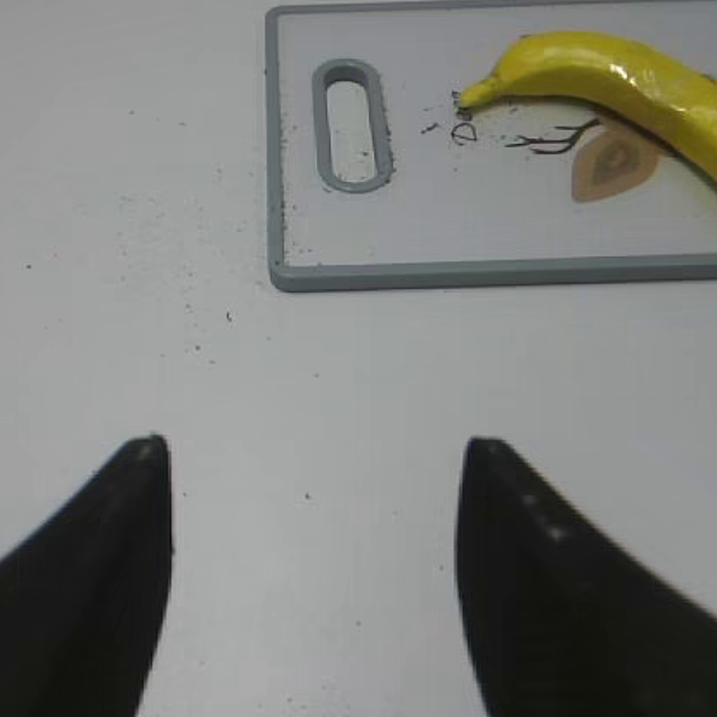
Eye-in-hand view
Along the camera's viewing axis, the cutting board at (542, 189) is 0.443 m out.
Along the camera's viewing axis, the banana is 0.449 m out.
The side of the gripper that the cutting board is on is the right.
Measured against the claw, the banana lies right.
